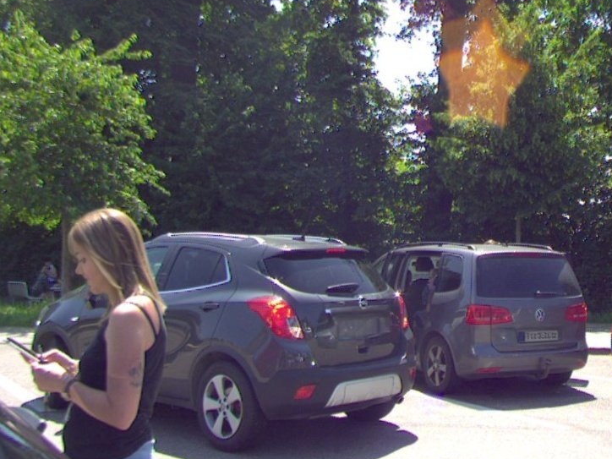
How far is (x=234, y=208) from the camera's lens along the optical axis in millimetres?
28175

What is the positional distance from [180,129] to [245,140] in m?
2.10

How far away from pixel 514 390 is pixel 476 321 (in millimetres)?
1067

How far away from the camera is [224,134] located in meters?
28.1

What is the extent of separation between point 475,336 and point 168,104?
73.8 ft

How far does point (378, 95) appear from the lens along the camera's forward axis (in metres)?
26.4

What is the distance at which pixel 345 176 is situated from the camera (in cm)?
2794

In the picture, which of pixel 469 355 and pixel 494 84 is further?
pixel 494 84

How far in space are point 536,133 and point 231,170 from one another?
12159mm

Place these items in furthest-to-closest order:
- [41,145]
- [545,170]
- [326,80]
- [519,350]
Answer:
[326,80] → [41,145] → [545,170] → [519,350]

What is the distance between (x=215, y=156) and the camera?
31808 mm

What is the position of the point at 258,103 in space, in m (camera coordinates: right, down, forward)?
(-1.46, -3.87, 27.54)

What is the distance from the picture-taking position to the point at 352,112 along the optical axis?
2638cm

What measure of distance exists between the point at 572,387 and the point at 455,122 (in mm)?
9380

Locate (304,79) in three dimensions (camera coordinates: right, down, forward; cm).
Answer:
(3, -475, 2814)

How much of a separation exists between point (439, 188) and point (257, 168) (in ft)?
19.8

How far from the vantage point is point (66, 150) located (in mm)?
18606

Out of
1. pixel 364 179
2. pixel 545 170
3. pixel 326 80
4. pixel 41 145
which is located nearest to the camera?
pixel 545 170

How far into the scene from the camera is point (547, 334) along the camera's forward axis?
869 centimetres

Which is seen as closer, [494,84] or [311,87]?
[494,84]

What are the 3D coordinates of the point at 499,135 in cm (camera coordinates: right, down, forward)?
(415, -193, 1758)

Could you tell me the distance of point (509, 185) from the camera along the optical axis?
58.7ft
